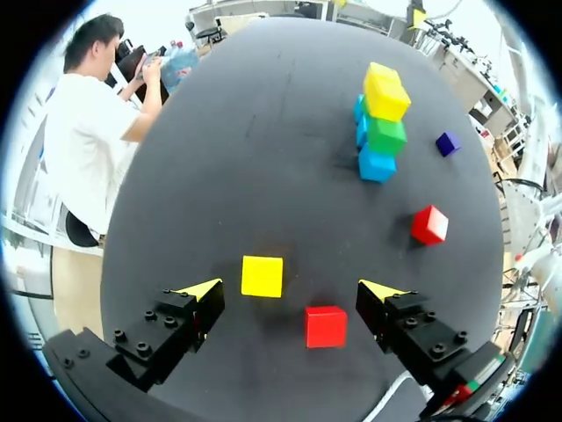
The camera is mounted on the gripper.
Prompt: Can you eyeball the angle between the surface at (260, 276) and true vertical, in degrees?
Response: 89

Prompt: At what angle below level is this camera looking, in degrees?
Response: 73

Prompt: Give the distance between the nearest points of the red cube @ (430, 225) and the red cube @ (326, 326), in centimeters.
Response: 11.2

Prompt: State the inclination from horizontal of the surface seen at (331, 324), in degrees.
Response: 2

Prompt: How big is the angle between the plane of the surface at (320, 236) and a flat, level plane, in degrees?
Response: 0

